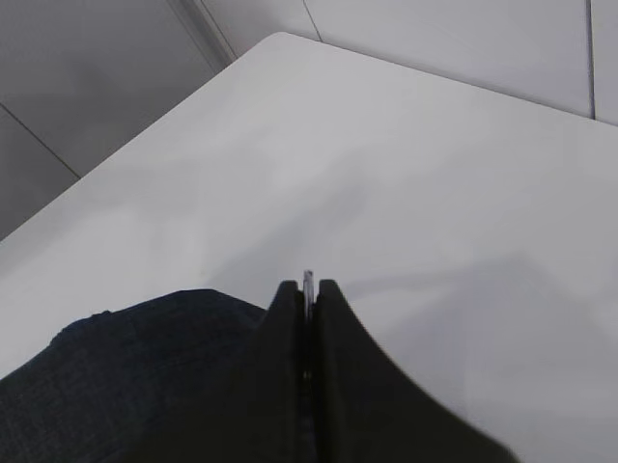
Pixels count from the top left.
which one closer to camera, the point at x=179, y=223 or the point at x=403, y=279? Reply in plain English.
In the depth comparison of the point at x=179, y=223 and the point at x=403, y=279, the closer one is the point at x=403, y=279.
what is distance of the point at x=495, y=99 to the camera
[mm] Reply in plain English.
Measured from the camera, the point at x=495, y=99 is 424 millimetres away.
Give the 3D distance separating the point at x=495, y=99 and the point at x=403, y=279. [mm] Reply in plain English.
Between the point at x=495, y=99 and the point at x=403, y=279, the distance is 193 millimetres.
